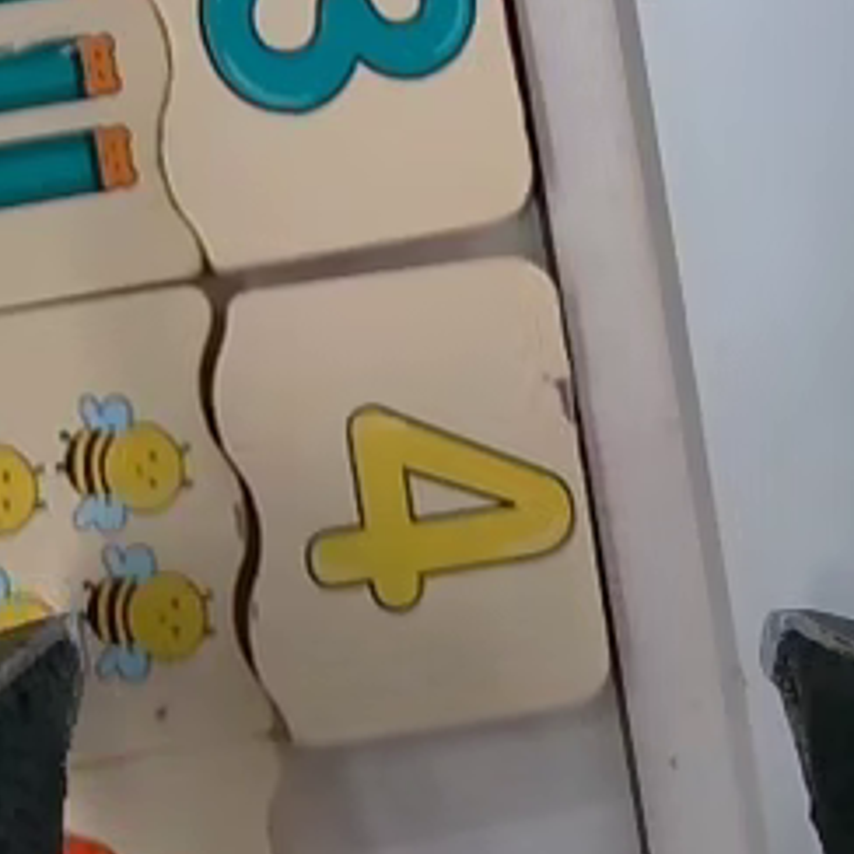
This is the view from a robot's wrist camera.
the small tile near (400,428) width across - 2.6 cm
